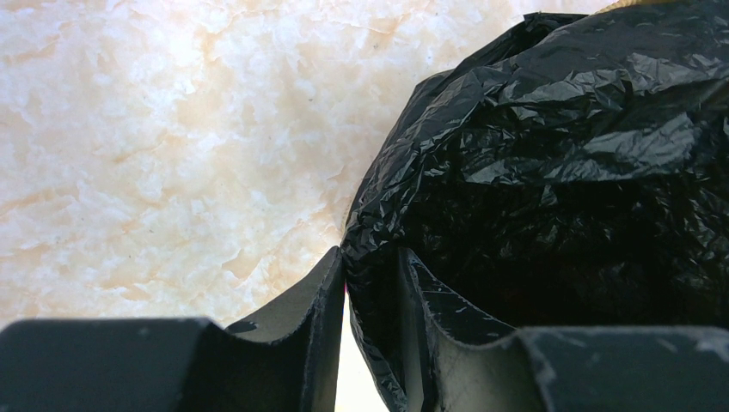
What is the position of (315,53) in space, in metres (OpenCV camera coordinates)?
(-0.064, -0.175, 0.425)

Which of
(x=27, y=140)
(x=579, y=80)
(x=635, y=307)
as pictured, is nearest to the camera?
(x=579, y=80)

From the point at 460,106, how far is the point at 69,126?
43.3 cm

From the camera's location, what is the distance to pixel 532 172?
139 mm

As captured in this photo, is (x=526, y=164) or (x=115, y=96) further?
(x=115, y=96)

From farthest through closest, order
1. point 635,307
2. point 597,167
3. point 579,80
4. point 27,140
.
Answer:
1. point 27,140
2. point 635,307
3. point 597,167
4. point 579,80

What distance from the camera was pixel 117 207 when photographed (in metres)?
0.39

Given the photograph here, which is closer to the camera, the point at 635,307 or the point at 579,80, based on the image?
the point at 579,80

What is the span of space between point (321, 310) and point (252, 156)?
35.8 cm

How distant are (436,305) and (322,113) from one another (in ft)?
1.22

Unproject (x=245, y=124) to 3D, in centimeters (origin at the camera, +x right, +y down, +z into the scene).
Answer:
(-14.0, -9.1, 41.3)

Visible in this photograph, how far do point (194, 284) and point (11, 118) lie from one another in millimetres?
248

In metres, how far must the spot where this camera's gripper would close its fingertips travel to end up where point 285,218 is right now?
0.29

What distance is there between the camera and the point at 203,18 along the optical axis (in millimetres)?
404

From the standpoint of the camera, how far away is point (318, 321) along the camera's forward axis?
0.08 metres

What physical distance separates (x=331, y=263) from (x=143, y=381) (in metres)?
0.09

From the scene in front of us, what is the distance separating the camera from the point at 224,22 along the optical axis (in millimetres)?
408

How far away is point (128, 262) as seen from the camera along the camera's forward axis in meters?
0.39

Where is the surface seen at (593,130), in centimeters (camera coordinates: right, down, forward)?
(8.4, -2.8, 13.9)

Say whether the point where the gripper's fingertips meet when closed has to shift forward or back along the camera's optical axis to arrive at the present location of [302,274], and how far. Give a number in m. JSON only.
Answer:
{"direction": "forward", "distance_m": 0.275}

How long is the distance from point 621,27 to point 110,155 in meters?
0.45

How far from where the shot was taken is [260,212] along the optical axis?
1.365 ft

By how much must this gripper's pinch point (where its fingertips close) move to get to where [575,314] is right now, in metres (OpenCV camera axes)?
(0.097, 0.032, 0.025)

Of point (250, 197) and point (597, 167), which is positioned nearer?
point (597, 167)

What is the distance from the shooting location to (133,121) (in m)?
0.39

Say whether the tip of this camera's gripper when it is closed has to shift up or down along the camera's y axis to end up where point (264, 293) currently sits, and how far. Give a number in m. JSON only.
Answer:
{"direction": "down", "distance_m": 0.079}

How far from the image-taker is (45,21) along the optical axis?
37.8 centimetres
